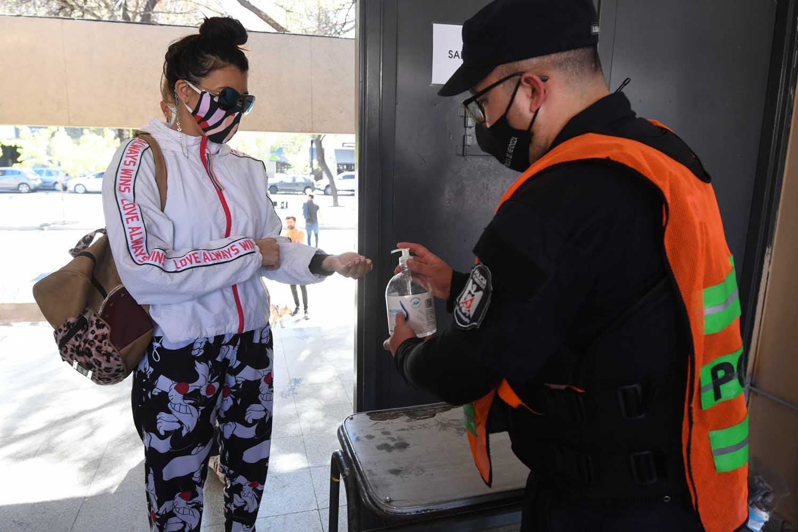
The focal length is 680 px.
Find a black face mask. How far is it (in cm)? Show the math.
Position in the image: (507, 140)
Edges: (515, 85), (515, 171)
Size in pixels = 171 - 85 = 86 px
Actual size: about 13.1 cm
Depth = focal length * actual size / size in pixels = 680 * 13.1 / 86 = 103.6 cm
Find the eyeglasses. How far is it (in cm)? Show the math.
Position in the image: (478, 105)
Edges: (466, 111), (547, 76)
Size in pixels = sqrt((547 - 466)^2 + (111 - 76)^2) = 88 px
Actual size: about 14.0 cm
Depth = focal length * actual size / size in pixels = 680 * 14.0 / 88 = 108.2 cm
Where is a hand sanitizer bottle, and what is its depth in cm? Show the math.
Position in the image: (410, 299)
Edges: (395, 250), (422, 337)
Size in pixels = sqrt((422 - 395)^2 + (337 - 250)^2) = 91 px
Actual size: about 17.7 cm
Depth = focal length * actual size / size in pixels = 680 * 17.7 / 91 = 132.3 cm
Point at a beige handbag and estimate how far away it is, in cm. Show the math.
Position in the image: (98, 304)
Edges: (86, 375), (136, 132)
Size in pixels = sqrt((136 - 86)^2 + (375 - 132)^2) = 248 px
Actual size: about 48.7 cm
Depth = focal length * actual size / size in pixels = 680 * 48.7 / 248 = 133.5 cm
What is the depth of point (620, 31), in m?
1.81
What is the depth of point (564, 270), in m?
0.86
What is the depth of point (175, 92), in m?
1.39
